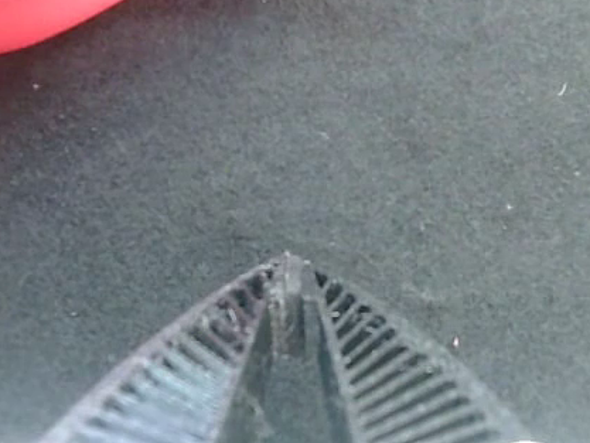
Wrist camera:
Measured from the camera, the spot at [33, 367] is 15.9 centimeters away.
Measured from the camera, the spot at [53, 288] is 15.9 centimeters away.
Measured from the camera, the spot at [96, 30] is 16.2 centimeters away.
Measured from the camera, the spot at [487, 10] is 14.2 centimeters away.
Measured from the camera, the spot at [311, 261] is 14.6 centimeters away.
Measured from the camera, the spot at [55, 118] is 16.2 centimeters away.
